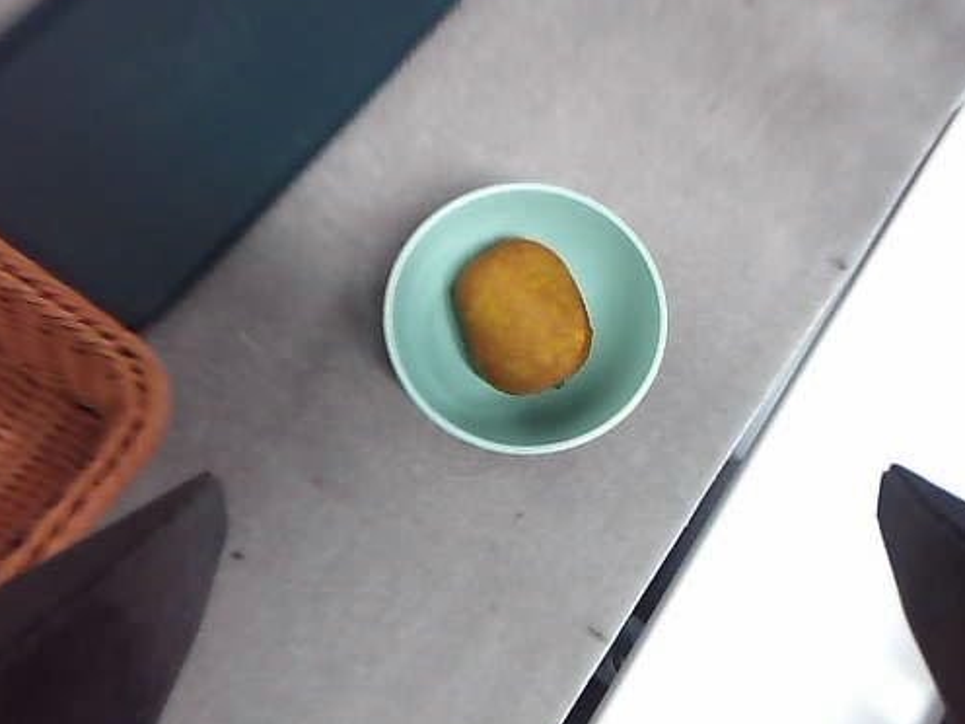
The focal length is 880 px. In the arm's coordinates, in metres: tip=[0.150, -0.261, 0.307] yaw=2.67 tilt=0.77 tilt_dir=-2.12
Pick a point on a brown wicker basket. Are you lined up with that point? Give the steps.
Brown wicker basket: at (41, 398)
Going straight down, the gripper lands at: (515, 611)
Offset right in the image ≈ -0.207 m
Offset up in the image ≈ 0.086 m
Image right, in the arm's axes = (cos(yaw), sin(yaw)) = (cos(2.67), sin(2.67)) = (-0.891, 0.454)
Image up, in the arm's axes = (-sin(yaw), cos(yaw)) = (-0.454, -0.891)
Move = offset right * image right + offset up * image up = -0.207 * (-0.891, 0.454) + 0.086 * (-0.454, -0.891) = (0.145, -0.171) m
New position = tip + move = (0.150, -0.261) + (0.145, -0.171) = (0.295, -0.432) m
Distance to move = sqrt(0.145^2 + (-0.171)^2) = 0.224 m
Lined up (within 0.02 m)? 0.224 >= 0.02, so no
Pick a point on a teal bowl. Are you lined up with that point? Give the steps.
Teal bowl: at (604, 252)
Going straight down, the gripper lands at: (515, 611)
Offset right in the image ≈ 0.038 m
Offset up in the image ≈ 0.154 m
Image right, in the arm's axes = (cos(yaw), sin(yaw)) = (cos(2.67), sin(2.67)) = (-0.891, 0.454)
Image up, in the arm's axes = (-sin(yaw), cos(yaw)) = (-0.454, -0.891)
Move = offset right * image right + offset up * image up = 0.038 * (-0.891, 0.454) + 0.154 * (-0.454, -0.891) = (-0.104, -0.120) m
New position = tip + move = (0.150, -0.261) + (-0.104, -0.120) = (0.046, -0.381) m
Distance to move = sqrt((-0.104)^2 + (-0.120)^2) = 0.159 m
Lined up (within 0.02 m)? 0.159 >= 0.02, so no
